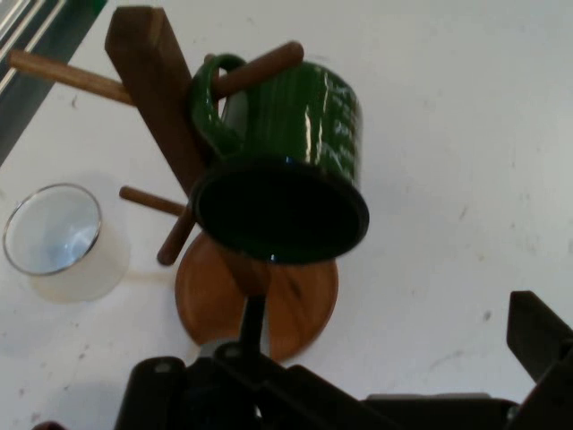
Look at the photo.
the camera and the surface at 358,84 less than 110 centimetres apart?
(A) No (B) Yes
B
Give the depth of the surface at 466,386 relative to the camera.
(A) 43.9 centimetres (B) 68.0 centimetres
A
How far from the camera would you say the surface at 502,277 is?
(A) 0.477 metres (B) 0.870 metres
A
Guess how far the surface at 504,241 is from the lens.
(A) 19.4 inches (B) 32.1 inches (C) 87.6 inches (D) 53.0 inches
A
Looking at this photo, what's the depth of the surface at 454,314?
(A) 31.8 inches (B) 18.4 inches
B
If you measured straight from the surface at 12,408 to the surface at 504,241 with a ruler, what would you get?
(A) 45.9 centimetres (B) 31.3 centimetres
A
